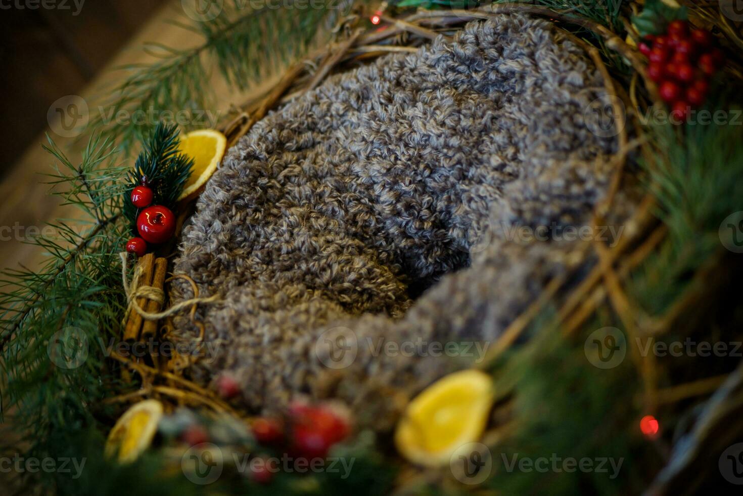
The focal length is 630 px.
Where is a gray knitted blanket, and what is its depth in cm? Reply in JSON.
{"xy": [395, 218], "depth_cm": 52.7}
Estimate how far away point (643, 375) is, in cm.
35.9
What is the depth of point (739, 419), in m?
0.370
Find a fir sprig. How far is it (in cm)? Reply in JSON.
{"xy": [159, 169], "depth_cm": 54.1}
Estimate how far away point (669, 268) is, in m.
0.368
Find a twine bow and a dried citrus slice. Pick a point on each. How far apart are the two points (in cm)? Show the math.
Twine bow: at (151, 295), depth ≈ 48.9 cm
Dried citrus slice: at (445, 418), depth ≈ 37.4 cm
Offset in the image plane ≈ 22.2 cm
Depth offset = 48.9 - 37.4 = 11.5 cm
Distance = √(offset in the image plane² + depth offset²) = √(22.2² + 11.5²) = 25.0 cm
